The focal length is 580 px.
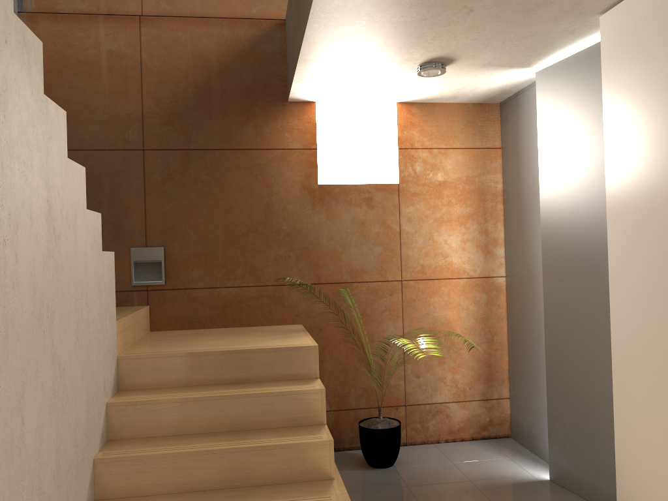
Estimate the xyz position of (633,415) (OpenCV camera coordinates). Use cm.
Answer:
(135, 74, 260)

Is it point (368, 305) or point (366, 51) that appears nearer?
point (366, 51)

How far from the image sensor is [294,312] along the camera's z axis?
163 inches

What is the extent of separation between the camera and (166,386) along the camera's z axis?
3.03 m

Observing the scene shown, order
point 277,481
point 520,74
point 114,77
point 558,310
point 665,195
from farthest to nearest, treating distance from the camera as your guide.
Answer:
point 114,77 > point 520,74 > point 558,310 > point 277,481 > point 665,195

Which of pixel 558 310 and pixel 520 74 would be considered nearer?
pixel 558 310

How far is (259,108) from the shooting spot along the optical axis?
412 cm

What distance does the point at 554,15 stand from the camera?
9.10 ft

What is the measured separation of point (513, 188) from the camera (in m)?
4.19

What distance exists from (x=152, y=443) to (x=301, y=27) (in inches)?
87.4

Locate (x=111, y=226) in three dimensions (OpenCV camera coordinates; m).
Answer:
(-1.52, -0.17, 3.96)

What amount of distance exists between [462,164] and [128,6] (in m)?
2.66

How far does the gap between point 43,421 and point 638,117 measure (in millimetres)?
2625

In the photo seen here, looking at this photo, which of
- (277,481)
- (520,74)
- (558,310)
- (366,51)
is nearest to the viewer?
(277,481)

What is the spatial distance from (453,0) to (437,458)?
2.90 meters

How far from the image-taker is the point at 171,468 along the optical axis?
8.35ft

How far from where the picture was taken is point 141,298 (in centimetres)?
398

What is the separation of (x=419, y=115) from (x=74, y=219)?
2.72 metres

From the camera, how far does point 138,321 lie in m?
3.60

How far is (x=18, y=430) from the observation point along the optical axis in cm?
172

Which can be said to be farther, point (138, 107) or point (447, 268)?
point (447, 268)

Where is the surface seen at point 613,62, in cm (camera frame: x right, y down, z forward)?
(129, -87, 267)

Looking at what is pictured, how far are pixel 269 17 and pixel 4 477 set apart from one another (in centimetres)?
354
